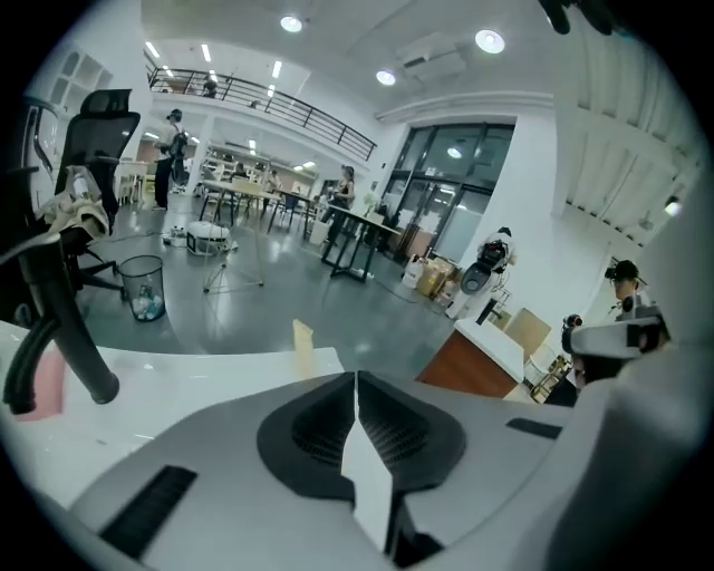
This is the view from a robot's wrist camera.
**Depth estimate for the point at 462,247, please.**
around 141.1 inches

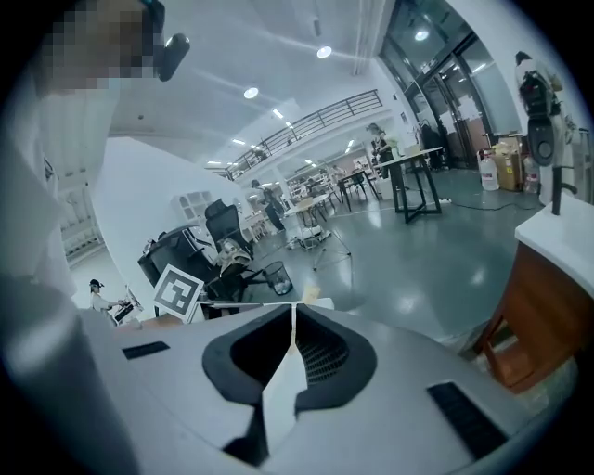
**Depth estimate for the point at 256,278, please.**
around 75.2 inches

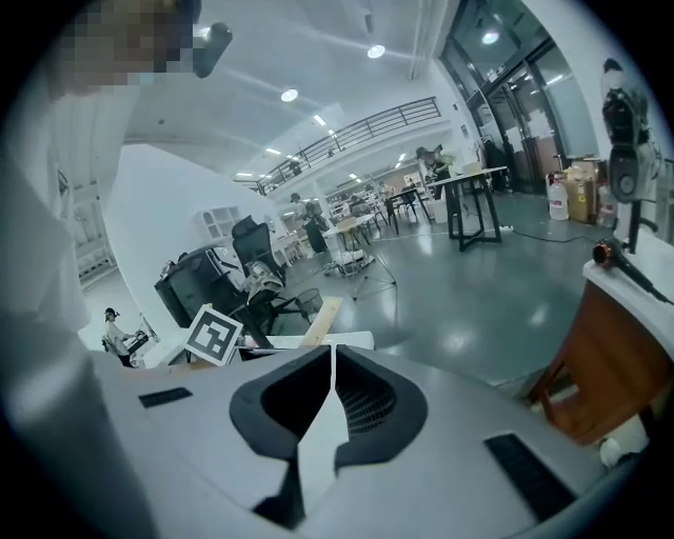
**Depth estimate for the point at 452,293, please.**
around 43.7 inches

